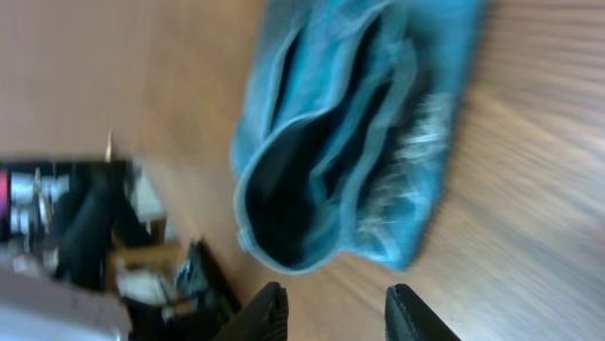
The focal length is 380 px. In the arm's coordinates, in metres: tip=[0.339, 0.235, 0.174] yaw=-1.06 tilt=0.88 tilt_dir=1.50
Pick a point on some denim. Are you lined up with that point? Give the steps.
Denim: pixel (363, 62)
Going straight down, the gripper lands at: (555, 227)
Gap right in the image ≈ -0.099 m
Gap up in the image ≈ 0.106 m
Image right, in the arm's axes = (cos(yaw), sin(yaw)) = (cos(-1.06), sin(-1.06)) = (0.489, -0.872)
Image up, in the arm's axes = (-sin(yaw), cos(yaw)) = (0.872, 0.489)
Move = gap right × image right + gap up × image up = -0.099 × (0.489, -0.872) + 0.106 × (0.872, 0.489) = (0.044, 0.138) m
New position = tip + move = (0.339, 0.235) + (0.044, 0.138) = (0.383, 0.373) m
Length of the move = √(0.044² + 0.138²) = 0.145 m
Lined up (within 0.02 m)? 0.145 ≥ 0.02, so no
